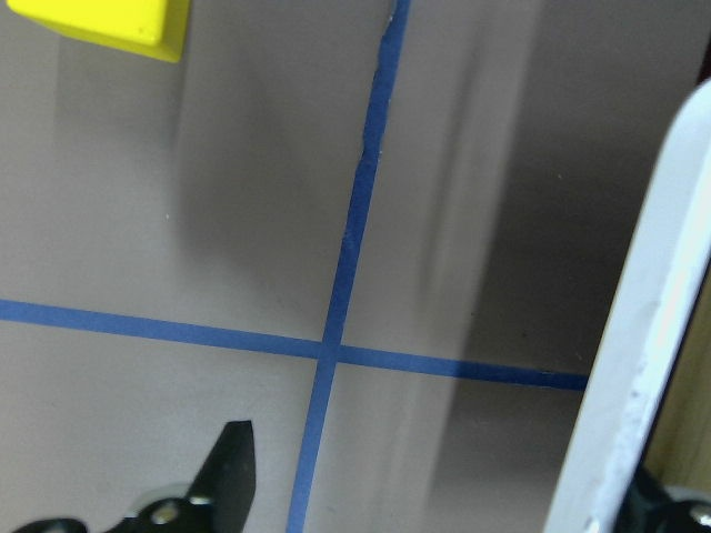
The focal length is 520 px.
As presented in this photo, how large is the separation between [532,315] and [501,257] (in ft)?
0.136

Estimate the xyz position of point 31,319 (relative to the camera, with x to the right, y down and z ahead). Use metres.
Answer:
(-0.159, 0.026, 0.247)

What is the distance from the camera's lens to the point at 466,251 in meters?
0.278

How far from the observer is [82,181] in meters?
0.236

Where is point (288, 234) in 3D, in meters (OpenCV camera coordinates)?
(-0.038, -0.015, 0.259)

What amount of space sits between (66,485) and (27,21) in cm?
22.5

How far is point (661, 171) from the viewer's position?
0.380 ft

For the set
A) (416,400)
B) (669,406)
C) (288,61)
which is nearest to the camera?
(669,406)

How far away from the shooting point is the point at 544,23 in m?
0.255

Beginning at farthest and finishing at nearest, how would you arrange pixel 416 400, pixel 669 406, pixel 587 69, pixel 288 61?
pixel 416 400 → pixel 587 69 → pixel 288 61 → pixel 669 406

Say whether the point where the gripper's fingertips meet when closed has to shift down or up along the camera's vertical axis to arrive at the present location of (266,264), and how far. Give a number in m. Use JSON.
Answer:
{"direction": "up", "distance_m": 0.039}

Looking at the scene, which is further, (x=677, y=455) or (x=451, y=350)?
(x=451, y=350)

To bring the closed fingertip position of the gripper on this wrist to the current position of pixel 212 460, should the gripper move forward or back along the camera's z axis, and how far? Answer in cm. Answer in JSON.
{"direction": "back", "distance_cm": 4.2}

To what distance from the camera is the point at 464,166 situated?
0.871 feet

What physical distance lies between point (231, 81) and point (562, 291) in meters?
0.208

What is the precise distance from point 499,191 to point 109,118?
0.191 metres

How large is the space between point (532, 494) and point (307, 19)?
0.307 meters

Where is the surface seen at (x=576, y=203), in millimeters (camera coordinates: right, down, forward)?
(115, -34, 283)

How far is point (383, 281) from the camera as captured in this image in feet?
0.899

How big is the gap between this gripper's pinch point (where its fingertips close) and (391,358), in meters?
0.127

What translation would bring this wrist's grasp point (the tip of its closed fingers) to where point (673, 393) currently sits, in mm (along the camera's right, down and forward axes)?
(108, 11, 41)

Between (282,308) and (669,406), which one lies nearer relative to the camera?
(669,406)

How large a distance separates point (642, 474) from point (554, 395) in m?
0.213

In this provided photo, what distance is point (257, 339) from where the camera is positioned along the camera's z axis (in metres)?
0.269

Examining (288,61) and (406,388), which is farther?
(406,388)

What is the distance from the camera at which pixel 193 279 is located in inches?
10.09

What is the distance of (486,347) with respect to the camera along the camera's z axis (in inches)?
11.62
